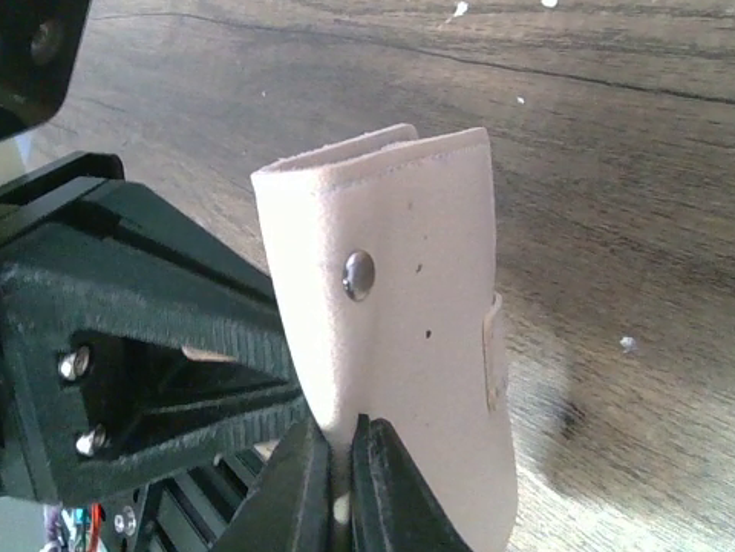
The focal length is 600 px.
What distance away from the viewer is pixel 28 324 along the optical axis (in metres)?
0.115

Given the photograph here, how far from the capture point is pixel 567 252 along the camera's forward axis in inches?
6.81

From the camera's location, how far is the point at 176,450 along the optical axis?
13.4cm

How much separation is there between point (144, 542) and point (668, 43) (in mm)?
334

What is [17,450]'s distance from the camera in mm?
131

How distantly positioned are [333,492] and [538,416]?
0.111m

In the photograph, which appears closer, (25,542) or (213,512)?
(213,512)

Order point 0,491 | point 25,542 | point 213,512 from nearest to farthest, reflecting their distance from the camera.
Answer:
point 0,491 < point 213,512 < point 25,542

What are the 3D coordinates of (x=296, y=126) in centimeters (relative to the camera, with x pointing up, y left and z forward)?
(6.6, 3.1, 25.8)

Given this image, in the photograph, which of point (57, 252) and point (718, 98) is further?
point (718, 98)

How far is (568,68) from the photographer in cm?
17.3

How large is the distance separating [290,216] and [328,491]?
0.036 m

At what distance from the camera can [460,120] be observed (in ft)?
0.653

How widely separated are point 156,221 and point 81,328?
0.032 metres

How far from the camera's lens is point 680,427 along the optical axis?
15.3cm

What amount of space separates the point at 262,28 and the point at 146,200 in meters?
0.169

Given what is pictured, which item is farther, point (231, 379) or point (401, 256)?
point (231, 379)

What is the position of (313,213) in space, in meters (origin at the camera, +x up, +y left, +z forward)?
(0.008, 0.007, 0.077)

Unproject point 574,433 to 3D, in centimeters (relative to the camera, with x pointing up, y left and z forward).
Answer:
(-4.3, -5.7, 17.1)

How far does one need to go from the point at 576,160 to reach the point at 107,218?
0.126m

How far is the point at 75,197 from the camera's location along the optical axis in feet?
0.440

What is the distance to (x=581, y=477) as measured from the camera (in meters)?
0.169

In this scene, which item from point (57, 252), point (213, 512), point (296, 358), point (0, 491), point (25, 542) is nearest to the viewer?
point (296, 358)
